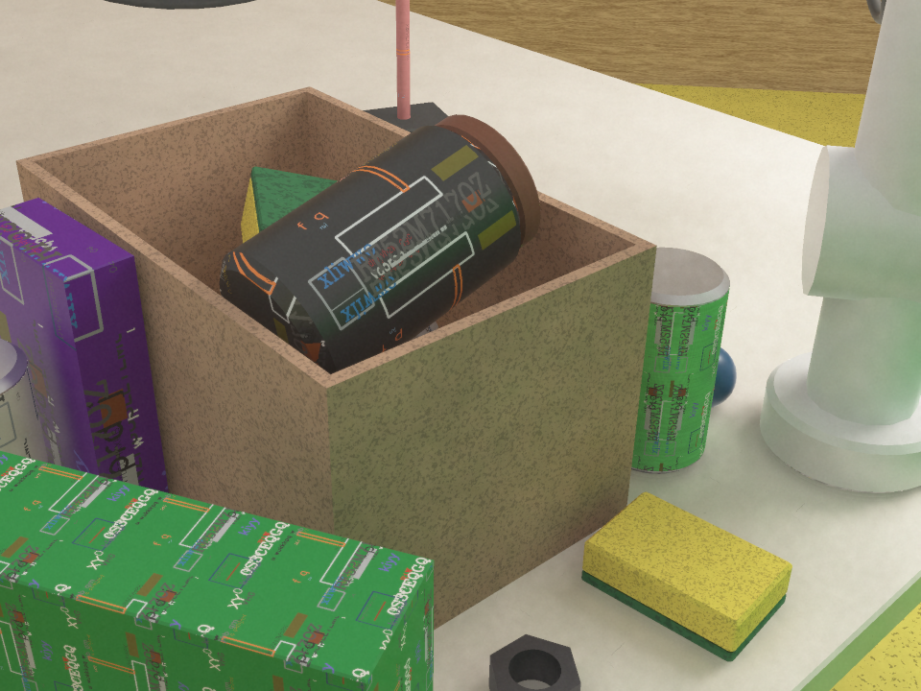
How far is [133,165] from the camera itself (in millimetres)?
701

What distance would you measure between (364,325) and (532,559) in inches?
7.06

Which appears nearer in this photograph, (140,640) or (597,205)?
(140,640)

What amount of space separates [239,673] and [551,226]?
326mm

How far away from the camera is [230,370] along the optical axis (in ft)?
1.745

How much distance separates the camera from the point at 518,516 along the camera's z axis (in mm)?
597

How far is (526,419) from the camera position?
567 millimetres

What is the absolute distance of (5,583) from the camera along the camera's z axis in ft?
1.279

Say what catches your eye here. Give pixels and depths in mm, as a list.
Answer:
- sponge [687,574]: 587 mm
- can [679,360]: 653 mm

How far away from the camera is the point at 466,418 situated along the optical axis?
0.536m

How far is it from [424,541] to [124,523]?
175 millimetres

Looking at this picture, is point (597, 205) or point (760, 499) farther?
point (597, 205)

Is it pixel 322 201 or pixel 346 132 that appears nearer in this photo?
pixel 322 201

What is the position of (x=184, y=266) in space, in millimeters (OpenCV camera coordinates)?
(-178, -51, 755)

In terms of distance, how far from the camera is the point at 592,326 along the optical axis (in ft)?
1.876

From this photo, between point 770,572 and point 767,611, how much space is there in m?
0.020

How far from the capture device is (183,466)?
61.9cm

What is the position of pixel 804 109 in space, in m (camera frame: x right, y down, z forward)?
(0.872, -0.597, 2.967)
